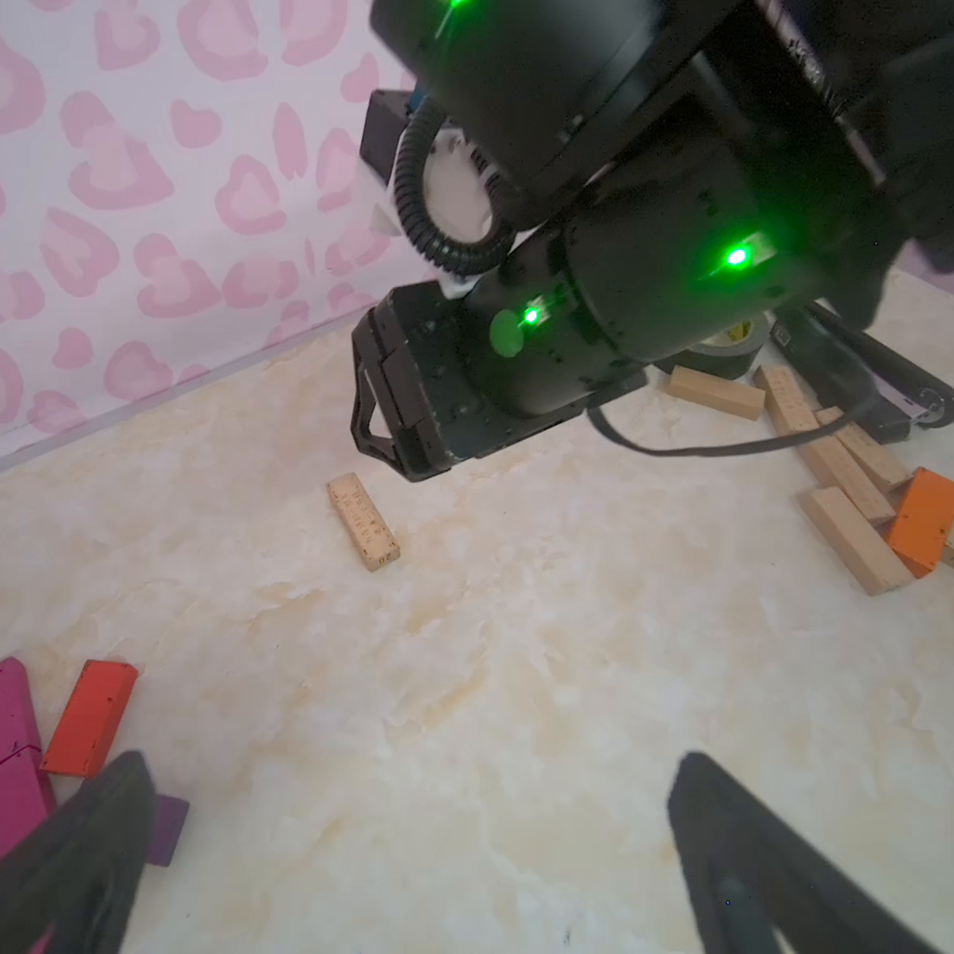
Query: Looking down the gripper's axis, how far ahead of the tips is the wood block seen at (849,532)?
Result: 257 mm
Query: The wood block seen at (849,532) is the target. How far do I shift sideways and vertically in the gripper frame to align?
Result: right 309 mm, then down 116 mm
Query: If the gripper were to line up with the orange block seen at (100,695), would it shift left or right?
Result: left
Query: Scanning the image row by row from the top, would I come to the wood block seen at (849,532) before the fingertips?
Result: yes
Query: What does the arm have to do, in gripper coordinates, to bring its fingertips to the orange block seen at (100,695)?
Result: left 190 mm, then down 173 mm, then forward 174 mm
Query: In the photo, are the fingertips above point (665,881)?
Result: yes
